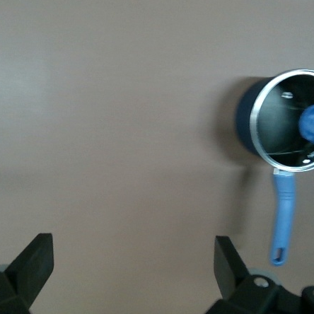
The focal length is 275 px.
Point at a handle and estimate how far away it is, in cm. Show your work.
Pixel: (284, 217)
Edge pixels: (281, 265), (285, 171)
Size in pixels = sqrt((285 - 281)**2 + (265 - 171)**2) = 94 px
Physical size ~ 16.9 cm
Distance from the camera = focal length * physical size / size in pixels = 275 * 16.9 / 94 = 49.4 cm
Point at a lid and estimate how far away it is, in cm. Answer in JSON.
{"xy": [284, 133], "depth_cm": 52.3}
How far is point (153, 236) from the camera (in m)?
0.554
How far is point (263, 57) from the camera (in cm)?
52.4
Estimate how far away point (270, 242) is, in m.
0.581
